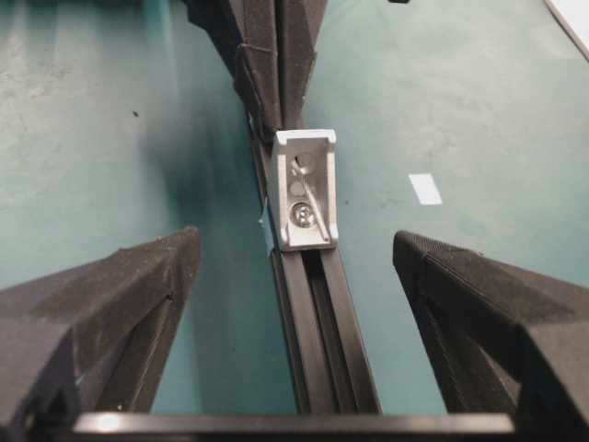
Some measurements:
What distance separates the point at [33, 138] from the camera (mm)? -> 251 millimeters
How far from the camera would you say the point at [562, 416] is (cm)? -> 8.5 centimeters
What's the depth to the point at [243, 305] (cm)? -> 21.2 centimeters
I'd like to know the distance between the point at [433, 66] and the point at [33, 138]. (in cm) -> 20.6 centimeters
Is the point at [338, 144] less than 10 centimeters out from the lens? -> no
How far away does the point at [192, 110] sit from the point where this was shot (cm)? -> 27.4 centimeters
